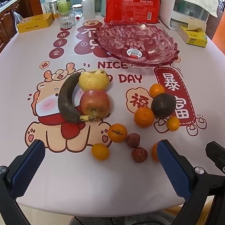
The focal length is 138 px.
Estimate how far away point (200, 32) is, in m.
0.47
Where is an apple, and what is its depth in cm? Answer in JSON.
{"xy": [94, 103], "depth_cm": 27.1}
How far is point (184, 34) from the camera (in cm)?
50.4
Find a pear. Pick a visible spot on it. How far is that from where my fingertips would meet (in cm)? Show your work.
Where the fingertips would meet: pixel (99, 138), depth ≈ 13.1 cm
Pear: pixel (93, 80), depth ≈ 30.5 cm
Forward = object depth − fingertip depth = 30.5 − 13.1 = 17.4 cm
Right of the fingertips ≈ -1.3 cm
Down from the fingertips ≈ -8.5 cm
Straight-line distance = √(forward² + right² + down²) = √(17.4² + (-1.3)² + (-8.5)²) = 19.4 cm
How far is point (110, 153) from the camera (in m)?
0.27
